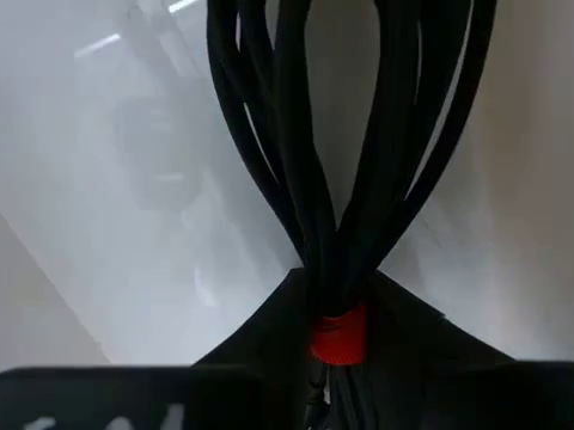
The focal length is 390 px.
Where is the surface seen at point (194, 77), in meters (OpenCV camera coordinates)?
(-0.022, -0.033, 0.092)

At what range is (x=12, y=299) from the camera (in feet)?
0.403

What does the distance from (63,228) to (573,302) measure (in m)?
0.156

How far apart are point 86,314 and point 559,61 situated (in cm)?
15.0

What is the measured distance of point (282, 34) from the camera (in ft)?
0.247

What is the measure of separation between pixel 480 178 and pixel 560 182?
0.073 feet

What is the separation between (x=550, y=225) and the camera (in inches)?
4.24

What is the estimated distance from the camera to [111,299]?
0.122 metres

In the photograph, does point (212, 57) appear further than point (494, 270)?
No

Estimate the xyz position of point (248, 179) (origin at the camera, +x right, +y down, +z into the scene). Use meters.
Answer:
(-0.010, -0.009, 0.103)

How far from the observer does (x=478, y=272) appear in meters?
0.115

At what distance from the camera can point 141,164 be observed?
0.335ft

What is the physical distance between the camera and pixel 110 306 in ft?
0.404

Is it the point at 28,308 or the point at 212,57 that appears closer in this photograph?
the point at 212,57

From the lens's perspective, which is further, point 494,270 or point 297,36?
point 494,270

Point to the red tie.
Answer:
[339,337]

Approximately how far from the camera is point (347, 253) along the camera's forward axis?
0.087m
